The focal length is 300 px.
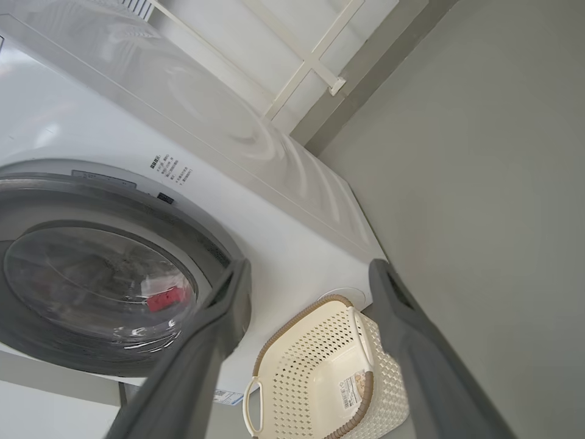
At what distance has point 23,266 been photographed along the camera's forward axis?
46.3 cm

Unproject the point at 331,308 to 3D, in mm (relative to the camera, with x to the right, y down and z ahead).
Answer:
(72, 166, 558)

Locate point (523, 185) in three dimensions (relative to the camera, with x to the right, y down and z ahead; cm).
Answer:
(38.4, -5.7, 48.5)

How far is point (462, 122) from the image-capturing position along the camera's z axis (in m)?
0.649

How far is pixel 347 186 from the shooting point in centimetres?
81.2

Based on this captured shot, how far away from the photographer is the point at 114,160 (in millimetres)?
369

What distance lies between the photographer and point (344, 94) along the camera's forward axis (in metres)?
1.033

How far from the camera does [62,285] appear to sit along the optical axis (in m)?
0.549

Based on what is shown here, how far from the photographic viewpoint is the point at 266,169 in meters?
0.504

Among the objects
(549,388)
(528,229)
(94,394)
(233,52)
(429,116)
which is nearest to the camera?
(549,388)

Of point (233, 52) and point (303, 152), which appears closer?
point (303, 152)

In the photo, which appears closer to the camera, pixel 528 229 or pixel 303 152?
pixel 528 229

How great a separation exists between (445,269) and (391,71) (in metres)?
0.732

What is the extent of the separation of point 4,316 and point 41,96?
1.322ft

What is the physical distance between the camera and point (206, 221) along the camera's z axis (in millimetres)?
435

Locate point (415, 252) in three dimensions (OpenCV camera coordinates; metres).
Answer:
(0.247, 0.067, 0.600)

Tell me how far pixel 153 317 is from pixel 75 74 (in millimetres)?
470

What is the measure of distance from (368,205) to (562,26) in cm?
52.8

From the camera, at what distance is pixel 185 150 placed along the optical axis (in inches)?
14.71

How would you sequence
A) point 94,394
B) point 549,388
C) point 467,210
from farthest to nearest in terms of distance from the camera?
point 94,394 > point 467,210 > point 549,388

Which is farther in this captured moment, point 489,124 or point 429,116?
point 429,116

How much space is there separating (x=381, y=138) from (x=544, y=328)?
24.38 inches

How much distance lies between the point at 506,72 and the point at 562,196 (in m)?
0.337
